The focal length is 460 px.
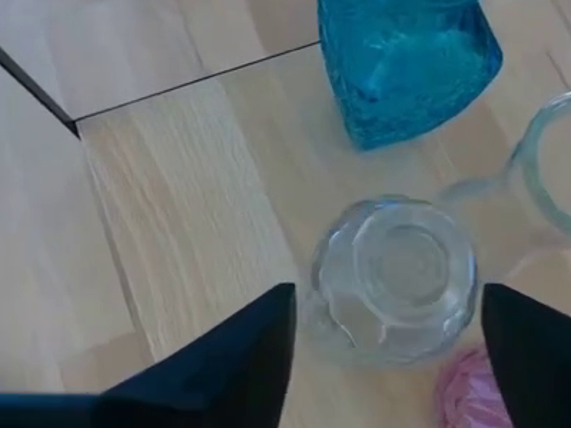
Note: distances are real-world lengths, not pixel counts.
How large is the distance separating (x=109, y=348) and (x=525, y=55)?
360 mm

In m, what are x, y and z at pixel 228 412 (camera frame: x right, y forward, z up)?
(-0.007, 0.063, -0.027)

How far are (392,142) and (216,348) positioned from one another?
21.2cm

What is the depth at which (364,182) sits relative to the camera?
0.277 m

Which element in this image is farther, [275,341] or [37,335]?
[37,335]

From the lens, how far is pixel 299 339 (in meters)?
0.254

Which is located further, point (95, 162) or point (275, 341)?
point (95, 162)

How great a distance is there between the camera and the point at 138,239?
0.268 metres

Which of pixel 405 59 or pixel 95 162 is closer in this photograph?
pixel 405 59

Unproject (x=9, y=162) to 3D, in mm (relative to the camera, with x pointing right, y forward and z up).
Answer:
(-178, 325, 33)

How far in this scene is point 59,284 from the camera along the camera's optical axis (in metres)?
0.303

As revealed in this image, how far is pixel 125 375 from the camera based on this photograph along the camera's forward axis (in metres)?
0.288

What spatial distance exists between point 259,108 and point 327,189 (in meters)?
0.065

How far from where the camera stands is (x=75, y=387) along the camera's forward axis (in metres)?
0.287

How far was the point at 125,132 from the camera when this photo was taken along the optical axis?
28.3cm

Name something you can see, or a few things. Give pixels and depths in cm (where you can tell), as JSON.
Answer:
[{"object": "teal vase", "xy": [405, 45], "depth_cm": 18.3}, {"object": "clear vase", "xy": [394, 276]}]

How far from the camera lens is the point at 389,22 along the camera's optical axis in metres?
0.182

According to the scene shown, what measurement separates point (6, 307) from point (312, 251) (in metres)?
0.190
